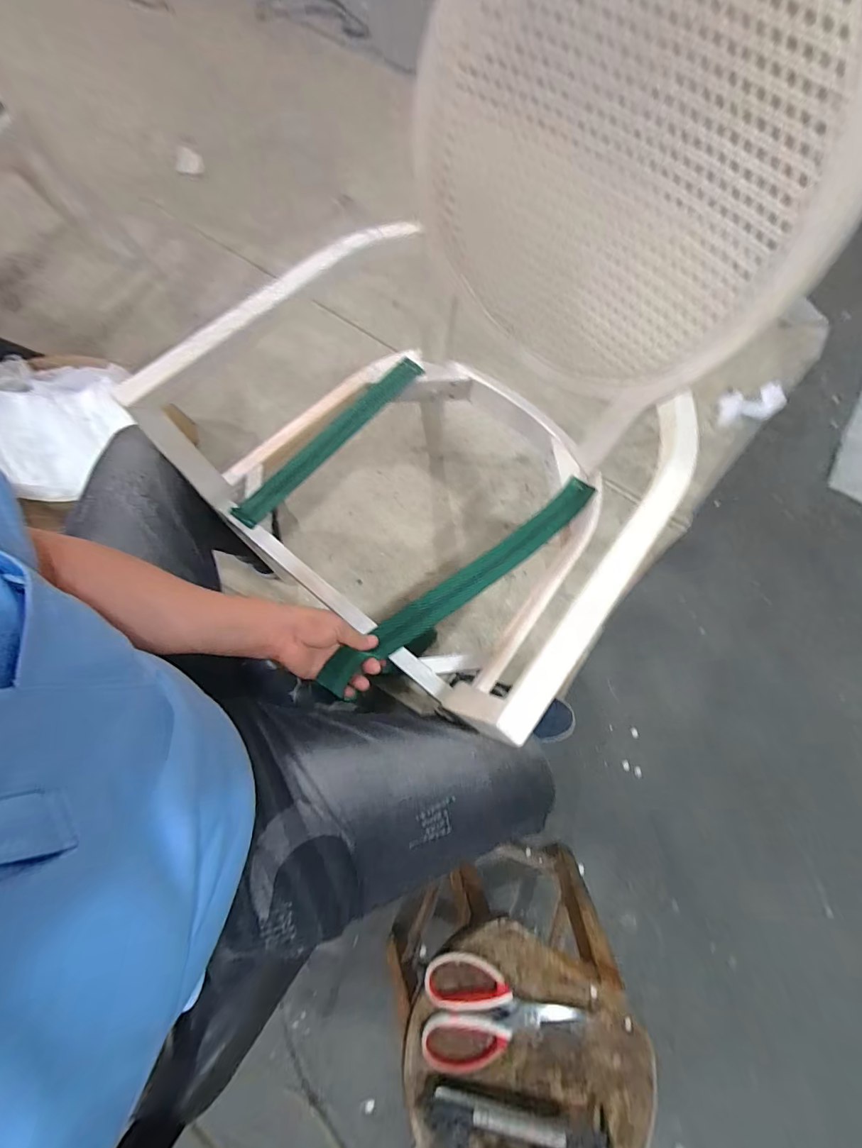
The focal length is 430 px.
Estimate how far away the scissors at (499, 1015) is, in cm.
46.6
